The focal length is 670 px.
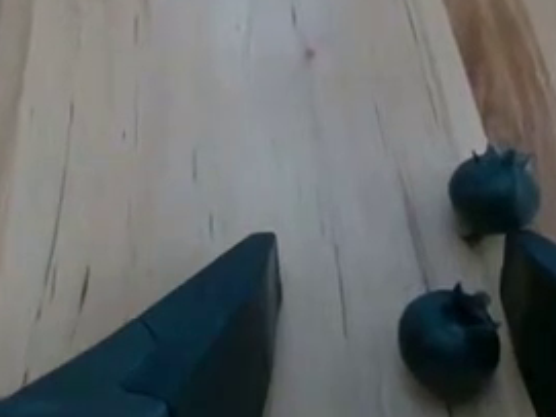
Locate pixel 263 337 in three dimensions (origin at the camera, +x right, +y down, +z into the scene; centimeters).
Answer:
(-0.2, 1.8, 9.4)

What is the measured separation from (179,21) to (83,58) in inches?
0.81

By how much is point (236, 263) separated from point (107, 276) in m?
0.031

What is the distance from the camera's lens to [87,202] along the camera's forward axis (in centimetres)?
12.0

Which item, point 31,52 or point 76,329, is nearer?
point 76,329

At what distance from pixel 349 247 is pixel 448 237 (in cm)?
1.7

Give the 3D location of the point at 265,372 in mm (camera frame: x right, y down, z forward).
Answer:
(-2, 23, 97)

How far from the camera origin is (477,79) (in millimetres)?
125

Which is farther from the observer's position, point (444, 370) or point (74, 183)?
point (74, 183)

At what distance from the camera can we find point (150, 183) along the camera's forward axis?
0.121m

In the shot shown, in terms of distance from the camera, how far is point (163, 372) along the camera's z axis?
2.55 inches

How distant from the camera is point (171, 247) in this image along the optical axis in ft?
0.379

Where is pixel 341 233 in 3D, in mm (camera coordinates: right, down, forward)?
(11, 4, 114)

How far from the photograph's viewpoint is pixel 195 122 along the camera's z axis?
0.413 ft

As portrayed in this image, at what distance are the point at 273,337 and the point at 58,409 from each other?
0.062m

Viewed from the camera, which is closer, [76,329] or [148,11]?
[76,329]

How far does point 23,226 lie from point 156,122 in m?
0.030

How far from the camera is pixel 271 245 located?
10.2 cm

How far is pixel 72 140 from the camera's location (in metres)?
0.126

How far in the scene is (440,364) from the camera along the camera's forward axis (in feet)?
0.314

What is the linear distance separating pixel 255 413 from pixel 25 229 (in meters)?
0.054
